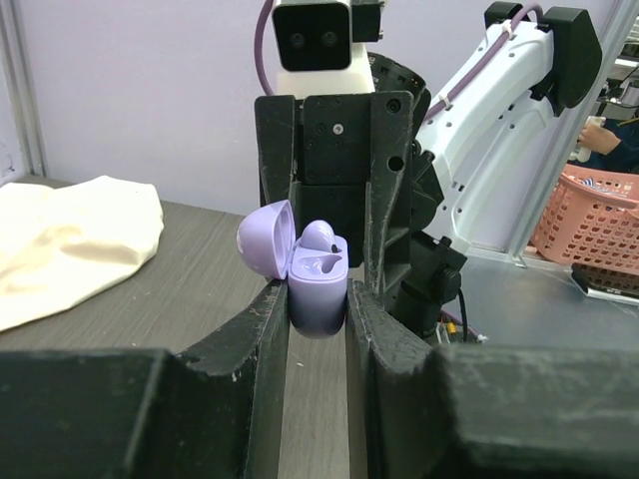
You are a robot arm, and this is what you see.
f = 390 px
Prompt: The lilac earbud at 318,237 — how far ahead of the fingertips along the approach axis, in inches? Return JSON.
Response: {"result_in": 0.5}

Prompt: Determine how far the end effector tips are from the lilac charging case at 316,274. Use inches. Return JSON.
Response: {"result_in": 0.9}

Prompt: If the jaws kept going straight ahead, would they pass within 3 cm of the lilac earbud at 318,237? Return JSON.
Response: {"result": true}

